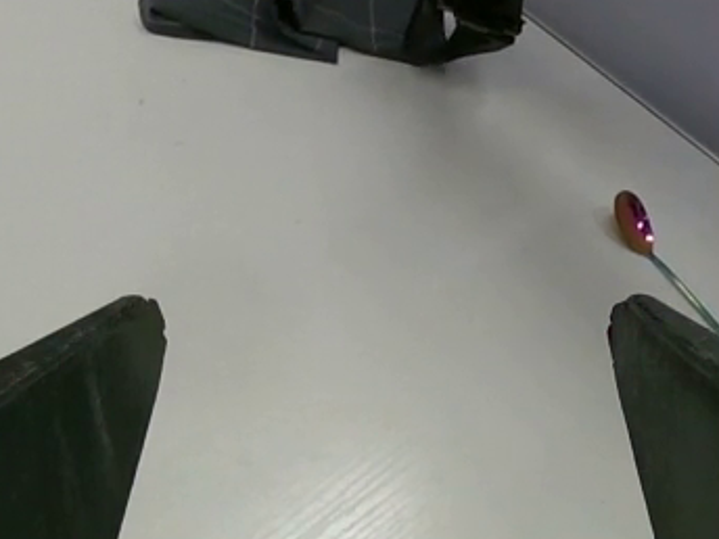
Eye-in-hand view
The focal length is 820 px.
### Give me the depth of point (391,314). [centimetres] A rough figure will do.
54 centimetres

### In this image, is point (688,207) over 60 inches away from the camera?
No

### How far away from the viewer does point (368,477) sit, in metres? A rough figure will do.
0.46 metres

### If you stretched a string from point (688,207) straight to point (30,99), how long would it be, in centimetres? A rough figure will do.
55 centimetres

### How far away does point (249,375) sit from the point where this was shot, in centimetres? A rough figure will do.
48 centimetres

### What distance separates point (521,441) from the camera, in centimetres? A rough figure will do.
50 centimetres

